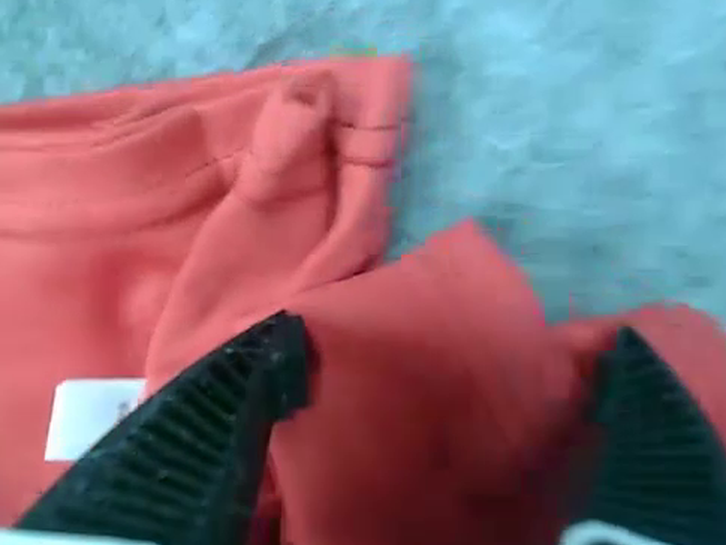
Operator: Could you estimate how far the spot at <235, 405> is from the camera? Measure in centimeters. No need to be exact. Write numbers in words.
Robot: Eleven centimetres
Operator: Please report the distance between the lens and the spot at <217, 473>. Measure in centimeters. No need to be exact. Write numbers in words.
Robot: Nine centimetres
Operator: The spot at <175, 458> is how far from the camera? Measure in centimeters. No need to be exact. Write numbers in words.
Robot: Nine centimetres
Operator: I need to know: is the spot at <678, 240> over 20 centimetres from the camera? Return a boolean.
Robot: False
Operator: What's the distance from my viewpoint to the spot at <295, 47>? Measure in centimeters. No need to be exact. Write numbers in words.
Robot: Thirteen centimetres
Operator: What depth would a depth sensor at the camera report for the spot at <336, 390>? Measure in centimeters. No need to be exact. Write numbers in words.
Robot: Fourteen centimetres
Operator: Tell me the distance from the camera to the spot at <469, 63>. Measure in centimeters. No need to be exact. Write numbers in words.
Robot: Thirteen centimetres
Operator: How far do you reckon the spot at <175, 458> is from the spot at <678, 240>? Measure in centimeters. No need to be exact. Write numbers in words.
Robot: Eleven centimetres
